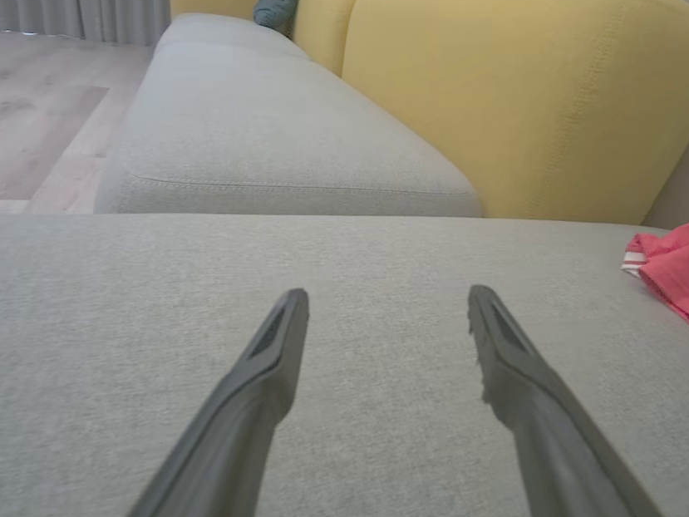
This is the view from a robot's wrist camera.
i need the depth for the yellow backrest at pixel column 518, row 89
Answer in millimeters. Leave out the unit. 639
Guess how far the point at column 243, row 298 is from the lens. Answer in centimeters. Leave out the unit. 25.9
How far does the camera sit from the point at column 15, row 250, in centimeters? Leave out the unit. 28.2
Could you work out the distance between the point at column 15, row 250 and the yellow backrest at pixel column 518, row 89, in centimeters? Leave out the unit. 67.1
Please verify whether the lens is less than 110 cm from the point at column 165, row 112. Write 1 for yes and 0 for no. 1
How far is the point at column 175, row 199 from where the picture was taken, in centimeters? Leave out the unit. 50.5
